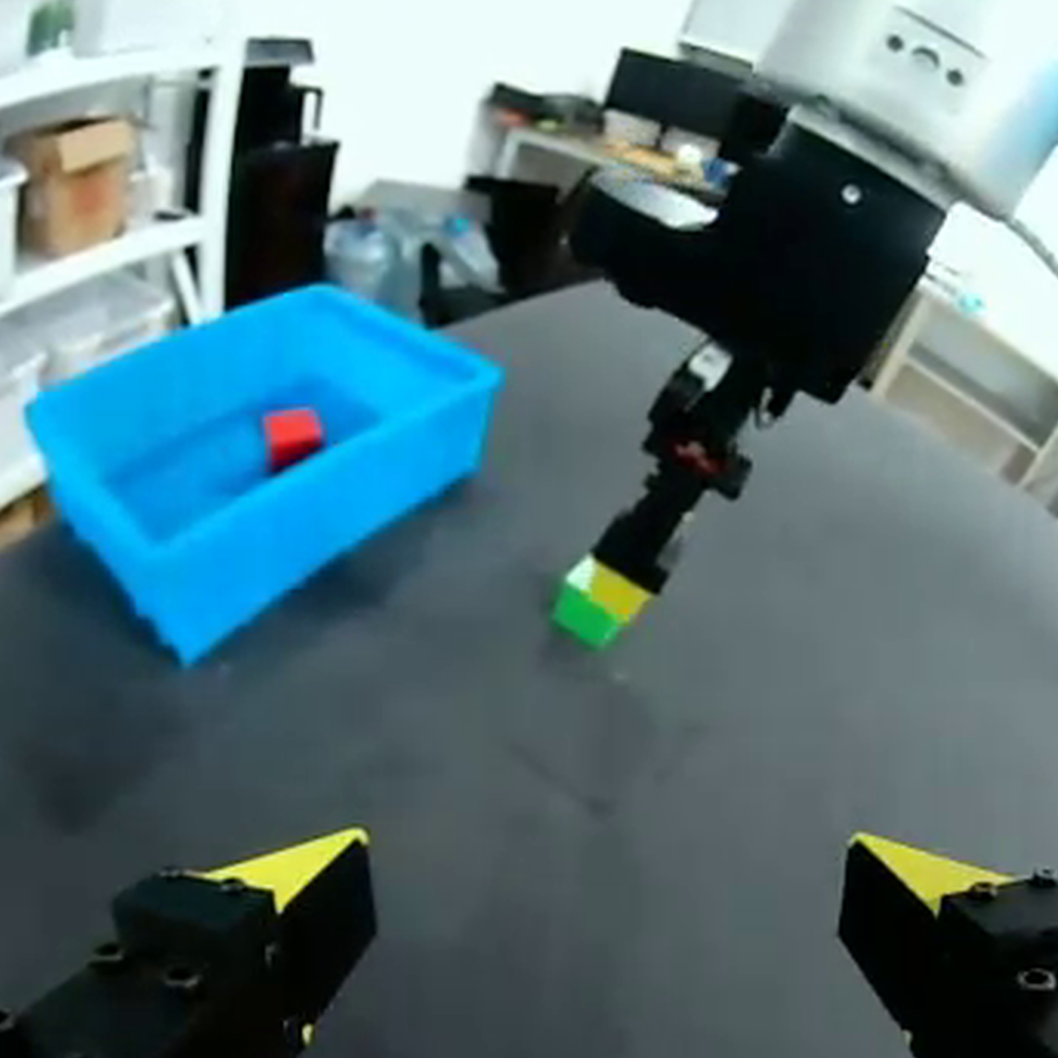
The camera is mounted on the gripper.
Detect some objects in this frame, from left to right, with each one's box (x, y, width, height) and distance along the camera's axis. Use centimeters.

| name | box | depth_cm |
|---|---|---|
| white storage bin | [22, 275, 154, 107] | 104.7 |
| blue plastic bin | [28, 287, 475, 376] | 31.5 |
| red cube | [262, 407, 62, 65] | 32.0 |
| black monitor | [605, 49, 135, 90] | 223.7 |

